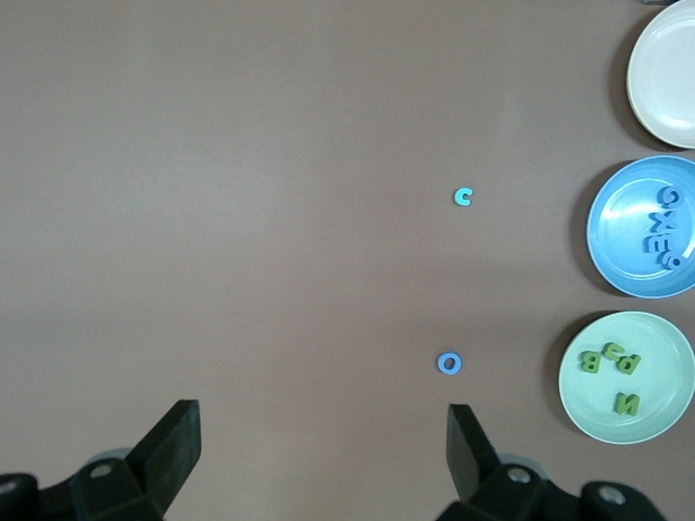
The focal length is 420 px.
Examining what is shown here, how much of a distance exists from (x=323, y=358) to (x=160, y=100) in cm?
43.2

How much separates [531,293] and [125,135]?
2.041 feet

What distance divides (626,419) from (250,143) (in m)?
0.684

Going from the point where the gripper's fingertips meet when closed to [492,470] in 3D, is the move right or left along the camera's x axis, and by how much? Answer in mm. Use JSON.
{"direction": "right", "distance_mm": 48}

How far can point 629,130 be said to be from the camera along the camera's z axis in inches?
23.24

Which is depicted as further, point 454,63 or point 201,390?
point 201,390

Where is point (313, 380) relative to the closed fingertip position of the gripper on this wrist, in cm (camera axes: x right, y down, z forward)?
(-4.5, 10.8, 45.9)

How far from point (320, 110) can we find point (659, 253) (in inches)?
20.76

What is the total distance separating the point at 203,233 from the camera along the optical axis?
0.599 meters

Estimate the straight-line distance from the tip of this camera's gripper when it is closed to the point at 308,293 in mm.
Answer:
449

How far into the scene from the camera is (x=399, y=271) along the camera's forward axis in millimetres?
608

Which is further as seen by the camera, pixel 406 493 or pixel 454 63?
pixel 406 493

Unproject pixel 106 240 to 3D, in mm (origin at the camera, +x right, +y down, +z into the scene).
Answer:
(-350, -35, 599)

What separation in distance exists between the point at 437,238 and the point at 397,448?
32.2 cm

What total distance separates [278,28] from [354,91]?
0.439ft

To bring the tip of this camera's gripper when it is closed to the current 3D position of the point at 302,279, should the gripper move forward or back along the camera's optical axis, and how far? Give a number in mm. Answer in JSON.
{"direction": "forward", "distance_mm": 443}

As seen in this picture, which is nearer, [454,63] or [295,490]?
[454,63]

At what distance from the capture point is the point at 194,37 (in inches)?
22.55

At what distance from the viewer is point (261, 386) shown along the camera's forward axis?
623 mm

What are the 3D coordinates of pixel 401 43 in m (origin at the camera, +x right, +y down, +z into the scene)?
(0.069, -0.305, 0.576)

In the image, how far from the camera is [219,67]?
1.893 feet

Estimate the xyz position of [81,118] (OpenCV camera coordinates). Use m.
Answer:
(-0.376, -0.205, 0.582)

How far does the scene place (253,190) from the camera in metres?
0.594

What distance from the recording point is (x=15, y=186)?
591mm

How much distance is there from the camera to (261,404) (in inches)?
24.64
